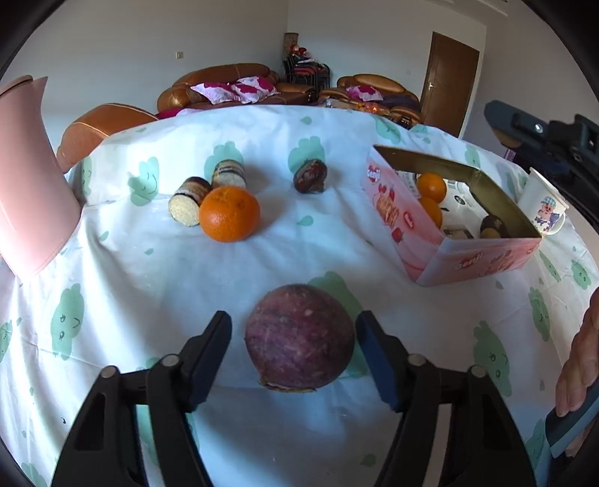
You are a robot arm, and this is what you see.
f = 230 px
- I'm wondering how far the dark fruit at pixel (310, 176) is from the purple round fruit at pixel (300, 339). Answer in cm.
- 15.6 centimetres
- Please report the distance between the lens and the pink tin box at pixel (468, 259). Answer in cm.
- 13.7 centimetres
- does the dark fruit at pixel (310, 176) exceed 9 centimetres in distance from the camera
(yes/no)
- yes
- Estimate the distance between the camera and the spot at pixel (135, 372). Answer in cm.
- 6.3 centimetres
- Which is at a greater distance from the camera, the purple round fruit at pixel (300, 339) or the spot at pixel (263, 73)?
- the spot at pixel (263, 73)
